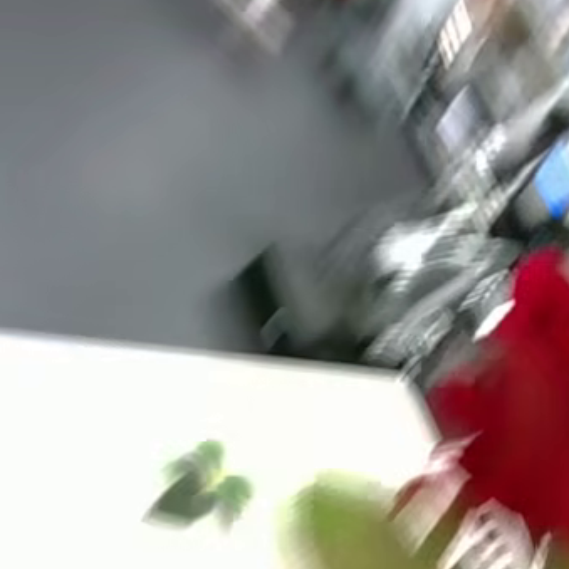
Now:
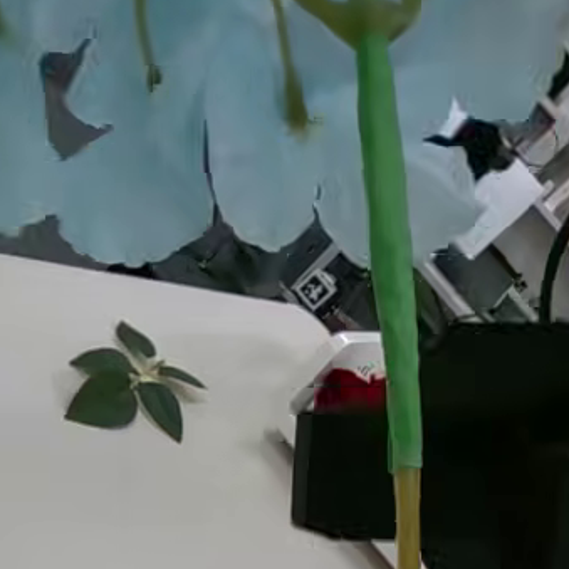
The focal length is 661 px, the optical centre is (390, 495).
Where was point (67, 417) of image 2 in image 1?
[146, 520]
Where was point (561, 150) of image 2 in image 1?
out of view
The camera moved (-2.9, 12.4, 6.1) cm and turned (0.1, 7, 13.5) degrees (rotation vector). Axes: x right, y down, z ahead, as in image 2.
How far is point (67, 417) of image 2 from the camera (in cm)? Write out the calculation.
Same point in image 1: (146, 520)
Lens distortion: small
With the camera's turn undone = (146, 520) rotated by (-0.1, -7, -13.5) degrees = (64, 592)
Disparity in y = 592 - 417 = 175 px
Pixels from centre = 592 - 495 = 97 px
Depth = (focal length × move down - pixels from centre × move ahead) / disparity = (661 × 12.4 - 97 × 6.1) / 175 = (8196.4 - 591.7) / 175 = 7604.7 / 175 = 43.5 cm
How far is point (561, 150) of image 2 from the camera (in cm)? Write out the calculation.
Same point in image 1: out of view, so can't triangulate
Depth by eye ≈ 539.4 cm
